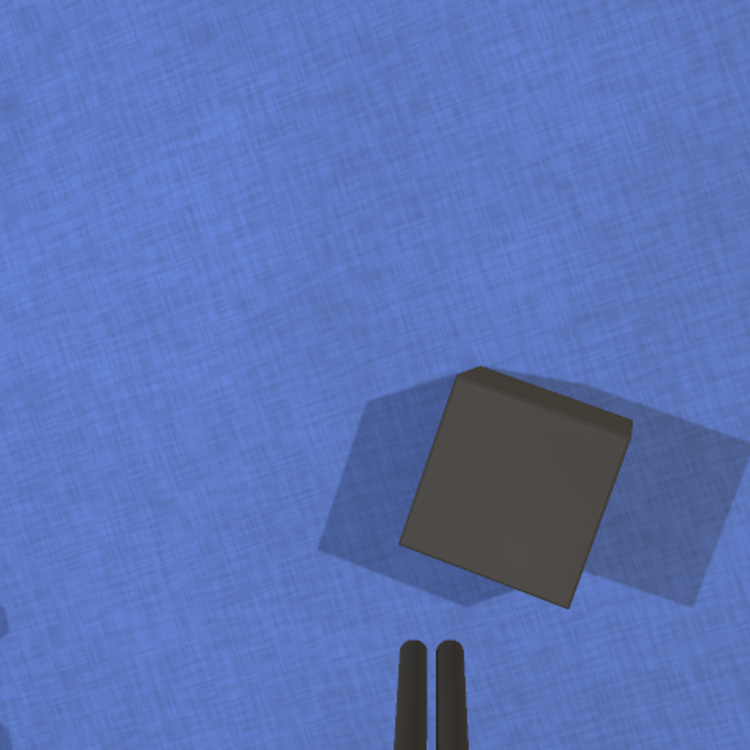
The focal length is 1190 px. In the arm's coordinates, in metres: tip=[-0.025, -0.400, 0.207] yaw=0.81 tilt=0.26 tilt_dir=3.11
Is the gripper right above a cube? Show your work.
Cube: pixel (516, 483)
Spot straight below the gripper: (555, 458)
Offset right in the picture: about -0.010 m
Offset up in the picture: about -0.007 m
Picture right, in the arm's axes = (cos(yaw), sin(yaw)) = (cos(0.81), sin(0.81)) = (0.689, 0.724)
Picture up, in the arm's axes = (-sin(yaw), cos(yaw)) = (-0.724, 0.689)
Move = offset right * picture right + offset up * picture up = -0.010 * (0.689, 0.724) + (-0.007) * (-0.724, 0.689) = (-0.002, -0.012) m
Goal = tip + move = (-0.025, -0.400) + (-0.002, -0.012) = (-0.027, -0.412) m
Length of the move = sqrt((-0.002)^2 + (-0.012)^2) = 0.012 m
Lined up (within 0.02 m)? 0.012 < 0.02, so yes
